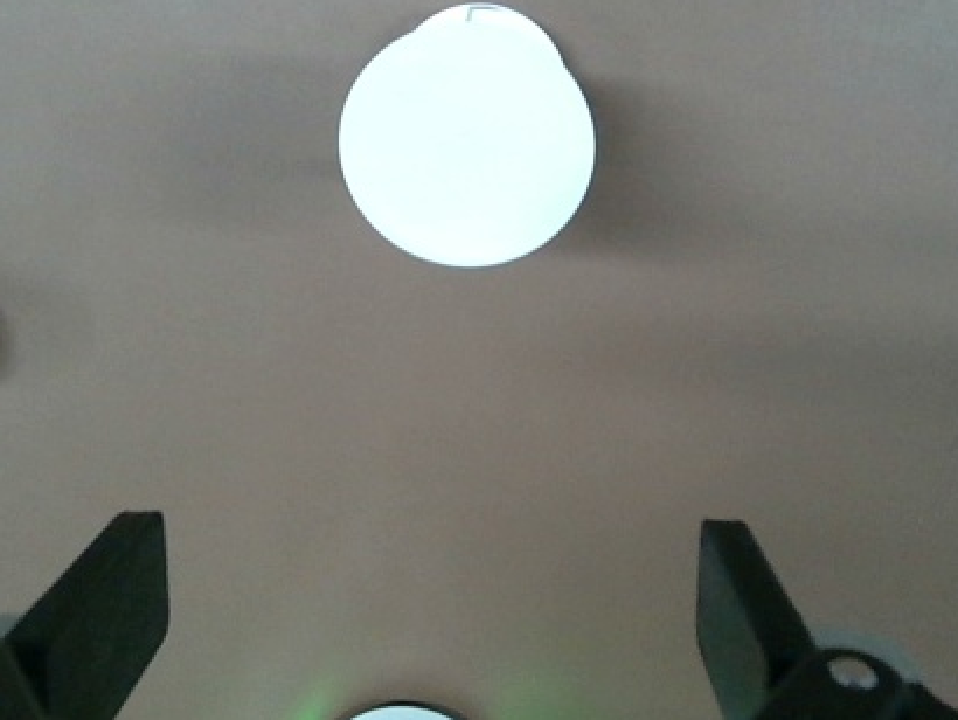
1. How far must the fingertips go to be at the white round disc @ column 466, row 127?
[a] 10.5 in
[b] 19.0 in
a
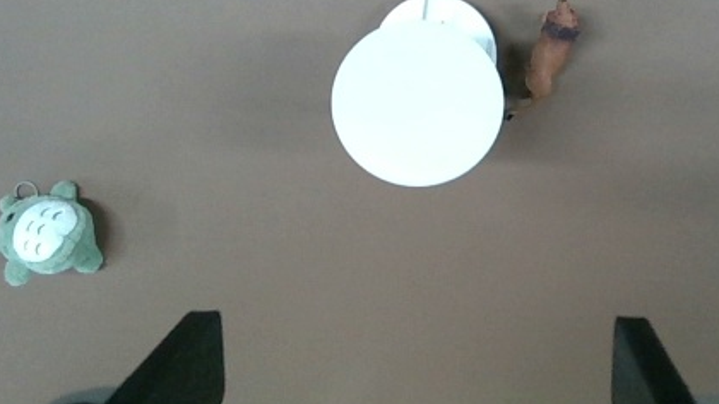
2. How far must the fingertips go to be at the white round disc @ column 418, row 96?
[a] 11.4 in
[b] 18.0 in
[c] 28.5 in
a
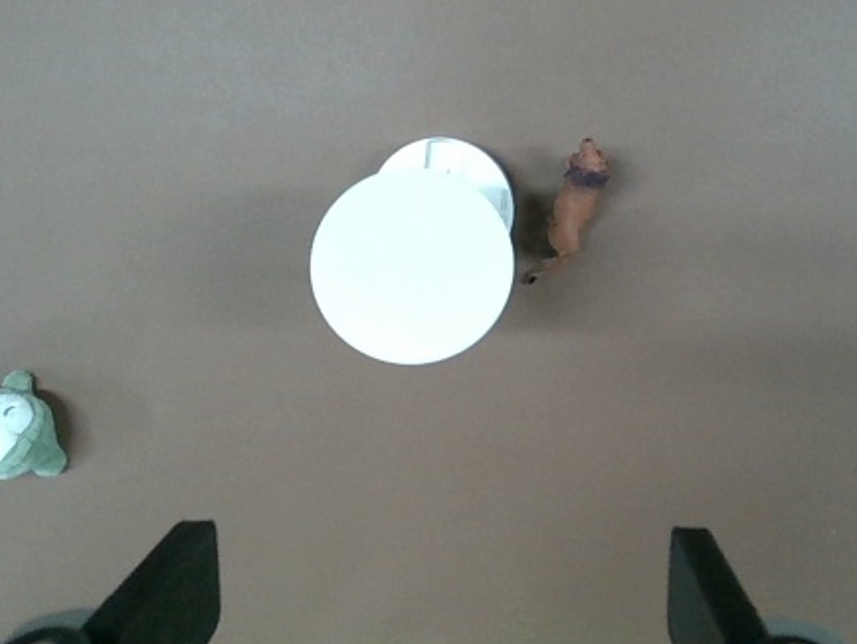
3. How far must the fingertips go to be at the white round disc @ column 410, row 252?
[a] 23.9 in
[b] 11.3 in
b
